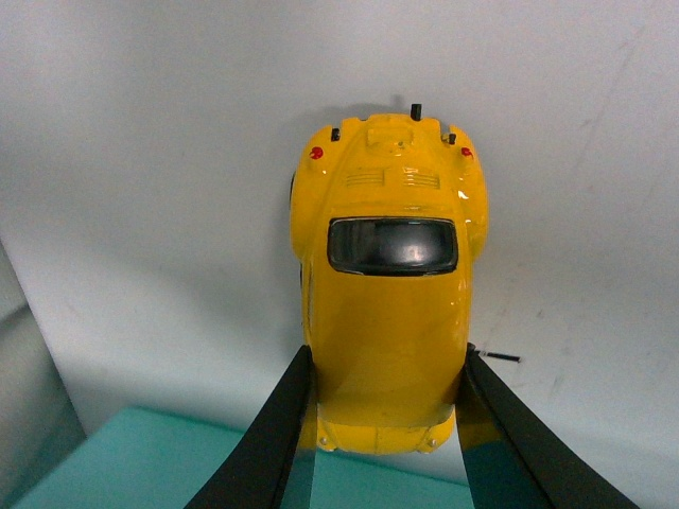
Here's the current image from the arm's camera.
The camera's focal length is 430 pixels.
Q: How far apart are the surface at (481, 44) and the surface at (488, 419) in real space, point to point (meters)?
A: About 0.085m
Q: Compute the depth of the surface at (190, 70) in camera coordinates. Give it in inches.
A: About 4.7in
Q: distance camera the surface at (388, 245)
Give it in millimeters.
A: About 84mm
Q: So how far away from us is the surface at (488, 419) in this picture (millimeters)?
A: About 76mm
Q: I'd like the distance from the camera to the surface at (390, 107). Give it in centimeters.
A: About 11.2cm
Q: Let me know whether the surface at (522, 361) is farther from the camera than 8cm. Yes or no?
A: Yes
